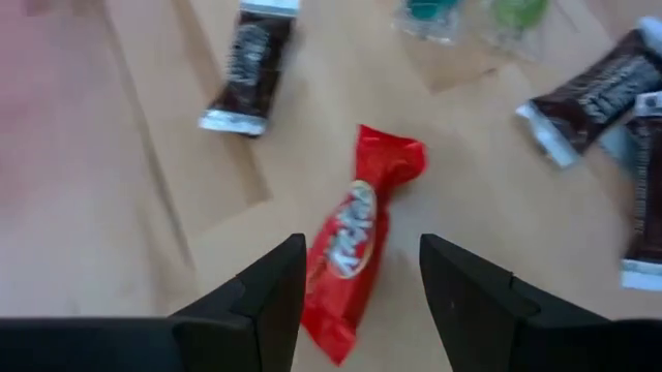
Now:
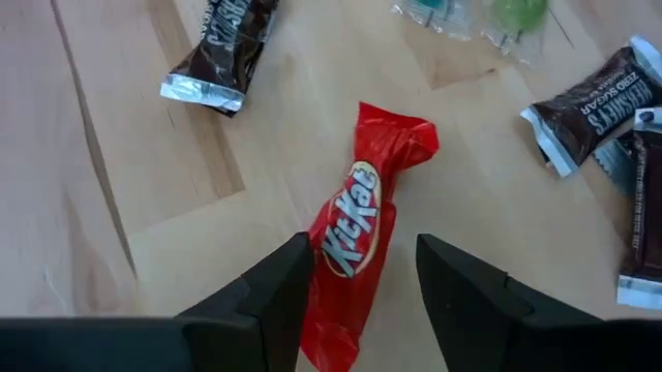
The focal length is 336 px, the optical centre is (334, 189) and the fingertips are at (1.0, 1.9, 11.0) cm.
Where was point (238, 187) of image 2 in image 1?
[266, 196]
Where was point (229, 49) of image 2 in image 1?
[250, 83]
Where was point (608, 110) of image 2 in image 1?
[610, 97]
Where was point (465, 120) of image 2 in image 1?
[465, 122]
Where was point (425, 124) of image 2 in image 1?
[414, 144]
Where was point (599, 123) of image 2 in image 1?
[600, 112]
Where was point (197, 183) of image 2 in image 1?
[234, 194]
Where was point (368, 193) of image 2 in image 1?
[365, 208]
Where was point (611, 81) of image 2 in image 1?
[615, 68]
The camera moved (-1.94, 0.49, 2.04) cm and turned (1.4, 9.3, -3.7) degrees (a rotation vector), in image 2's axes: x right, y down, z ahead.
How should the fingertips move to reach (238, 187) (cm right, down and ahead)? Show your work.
Same point in image 1: (266, 196)
Lens distortion: small
Corrected for the turn = (266, 196) rotated by (-1.4, -9.3, 3.7) degrees = (206, 198)
Parallax in x = 206 - 238 = -32 px
Pixels from centre = 206 - 334 = -128 px
Depth = (focal length * move right - pixels from centre * move ahead) / parallax = (336 * (-1.94) - (-128) * 2.04) / (-32) = (-651.84 - (-261.12)) / (-32) = -390.72 / (-32) = 12.2 cm
Right of the camera = (x - centre x) * depth / focal length = (238 - 334) * 12.2 / 336 = -3.5 cm
Down from the camera = (y - centre y) * depth / focal length = (187 - 189) * 12.2 / 336 = -0.1 cm
Offset = (right, down, depth) - fingertips = (-3.5, -0.1, 12.2) - (1.0, 1.9, 11.0) = (-4.5, -2.0, 1.2) cm
If I closed now, would that point be between the fingertips? no
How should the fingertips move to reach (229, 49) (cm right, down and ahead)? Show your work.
Same point in image 1: (250, 83)
Lens distortion: small
Corrected for the turn = (250, 83) rotated by (-1.4, -9.3, 3.7) degrees = (197, 79)
Parallax in x = 197 - 229 = -32 px
Pixels from centre = 197 - 334 = -137 px
Depth = (focal length * move right - pixels from centre * move ahead) / parallax = (336 * (-1.94) - (-137) * 2.04) / (-32) = (-651.84 - (-279.48)) / (-32) = -372.36 / (-32) = 11.6 cm
Right of the camera = (x - centre x) * depth / focal length = (229 - 334) * 11.6 / 336 = -3.6 cm
Down from the camera = (y - centre y) * depth / focal length = (49 - 189) * 11.6 / 336 = -4.8 cm
Offset = (right, down, depth) - fingertips = (-3.6, -4.8, 11.6) - (1.0, 1.9, 11.0) = (-4.6, -6.7, 0.6) cm
If I closed now, would that point be between the fingertips? no
